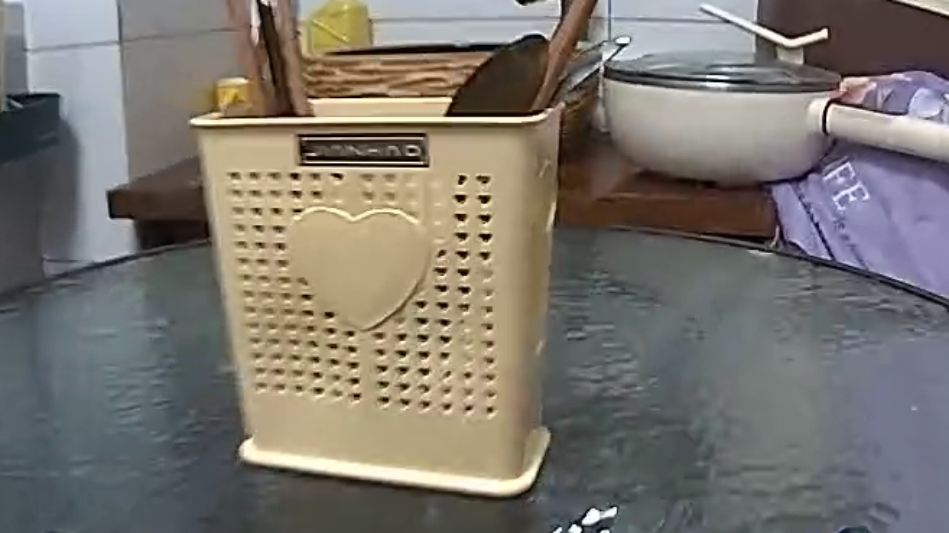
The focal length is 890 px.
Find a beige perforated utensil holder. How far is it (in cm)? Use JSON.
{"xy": [376, 230], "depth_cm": 33.9}
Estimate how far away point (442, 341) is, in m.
0.35
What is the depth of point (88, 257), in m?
1.17
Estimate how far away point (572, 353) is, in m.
0.52
